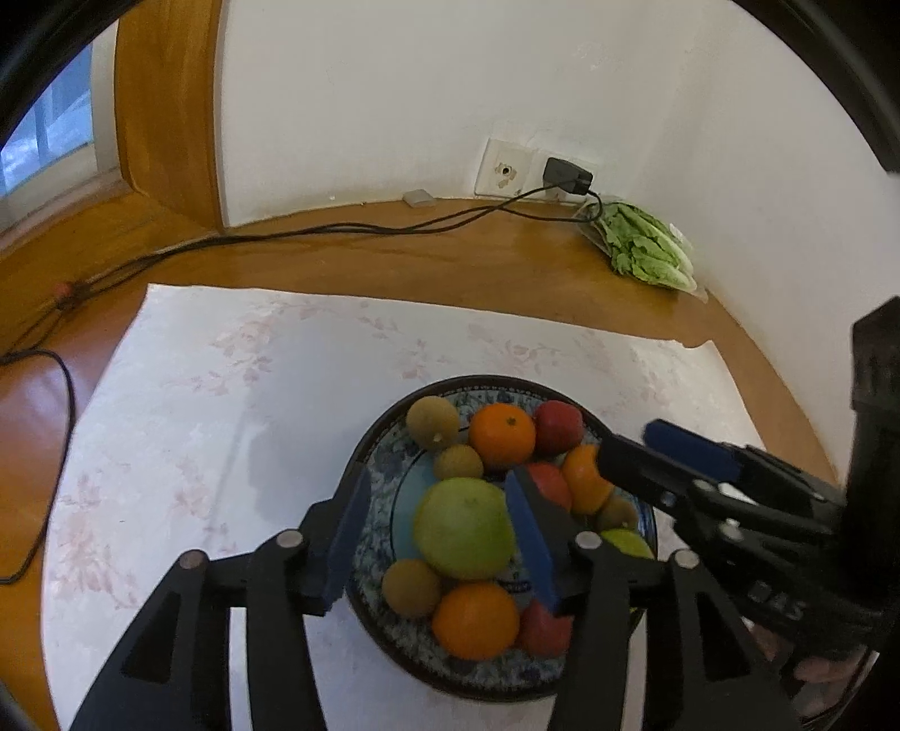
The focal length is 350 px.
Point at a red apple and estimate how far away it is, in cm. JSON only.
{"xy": [557, 428], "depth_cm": 17.4}
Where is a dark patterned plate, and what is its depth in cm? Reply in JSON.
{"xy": [478, 381], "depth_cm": 19.8}
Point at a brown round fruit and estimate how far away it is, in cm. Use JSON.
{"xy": [432, 422], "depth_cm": 15.9}
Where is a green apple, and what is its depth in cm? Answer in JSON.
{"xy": [464, 529], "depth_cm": 11.9}
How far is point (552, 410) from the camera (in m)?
0.18
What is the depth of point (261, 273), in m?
0.26
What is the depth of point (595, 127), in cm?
41.0
